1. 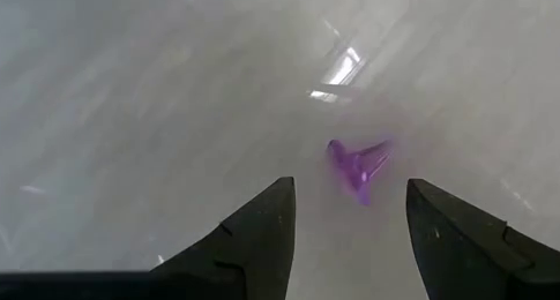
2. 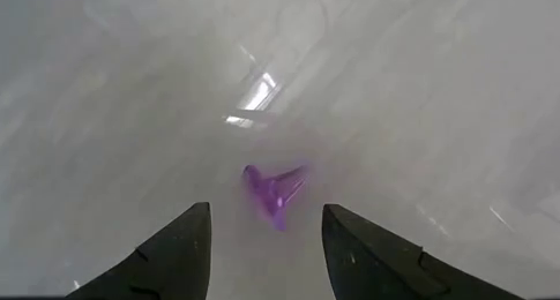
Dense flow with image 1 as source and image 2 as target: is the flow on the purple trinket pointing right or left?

left

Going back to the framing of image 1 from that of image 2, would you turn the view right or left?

left

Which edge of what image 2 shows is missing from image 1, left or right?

right

